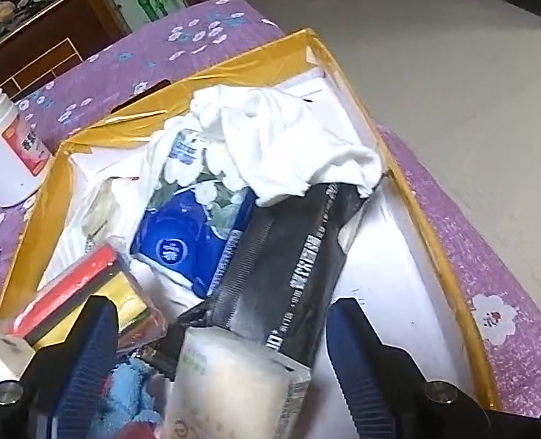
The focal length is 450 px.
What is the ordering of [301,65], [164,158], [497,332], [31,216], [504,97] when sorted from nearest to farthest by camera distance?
1. [497,332]
2. [164,158]
3. [31,216]
4. [301,65]
5. [504,97]

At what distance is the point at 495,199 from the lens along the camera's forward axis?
1.124 m

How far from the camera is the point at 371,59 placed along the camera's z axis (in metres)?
1.826

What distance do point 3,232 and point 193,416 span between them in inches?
13.47

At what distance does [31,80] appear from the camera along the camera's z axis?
1122 millimetres

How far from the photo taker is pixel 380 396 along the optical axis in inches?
3.21

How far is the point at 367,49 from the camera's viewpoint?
6.265 feet

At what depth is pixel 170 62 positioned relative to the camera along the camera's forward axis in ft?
1.735

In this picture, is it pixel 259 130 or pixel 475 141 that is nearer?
pixel 259 130

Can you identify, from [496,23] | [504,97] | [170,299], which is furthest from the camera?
[496,23]

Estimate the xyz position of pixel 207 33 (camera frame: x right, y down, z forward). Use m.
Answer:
(-0.078, -0.242, 0.544)

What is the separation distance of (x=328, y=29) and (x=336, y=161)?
7.286 ft

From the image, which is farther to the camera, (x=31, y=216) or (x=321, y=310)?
(x=31, y=216)

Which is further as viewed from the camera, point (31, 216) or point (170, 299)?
point (31, 216)

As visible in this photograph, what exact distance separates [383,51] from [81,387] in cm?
199.8

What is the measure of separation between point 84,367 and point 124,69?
1.911 ft

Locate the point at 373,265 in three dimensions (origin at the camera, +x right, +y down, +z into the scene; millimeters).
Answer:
(48, 22, 205)

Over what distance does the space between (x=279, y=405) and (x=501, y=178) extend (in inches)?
48.54

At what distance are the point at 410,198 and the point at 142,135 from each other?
0.249 m

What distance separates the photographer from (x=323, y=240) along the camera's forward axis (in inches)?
7.53

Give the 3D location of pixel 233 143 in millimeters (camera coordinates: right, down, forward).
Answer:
(-17, -35, 207)

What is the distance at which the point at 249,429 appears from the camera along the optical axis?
0.135m

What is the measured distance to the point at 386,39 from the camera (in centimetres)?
190.9
